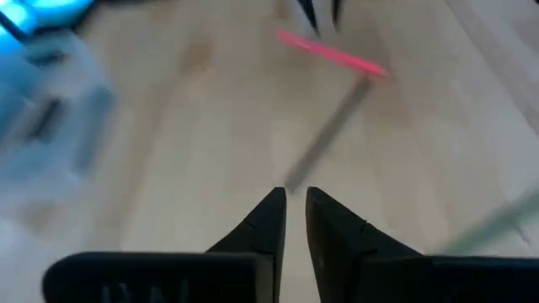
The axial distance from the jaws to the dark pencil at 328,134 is 170 millimeters.
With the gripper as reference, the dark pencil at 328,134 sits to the right.
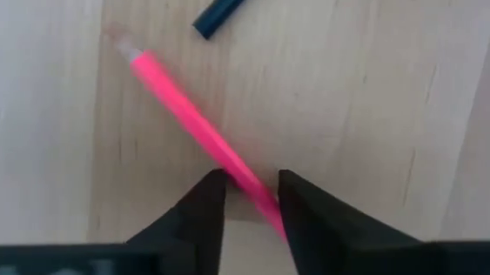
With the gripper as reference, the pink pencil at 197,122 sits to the left.
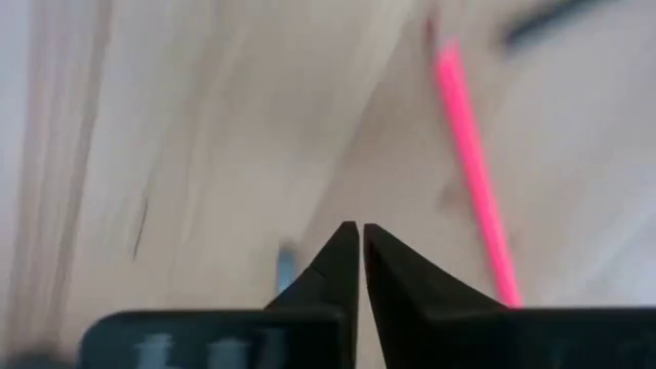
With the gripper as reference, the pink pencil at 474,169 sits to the right.
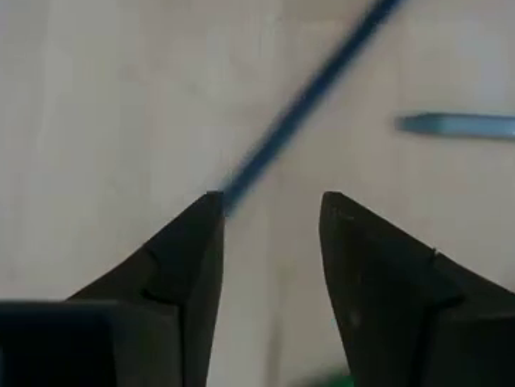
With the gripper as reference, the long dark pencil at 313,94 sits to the right.
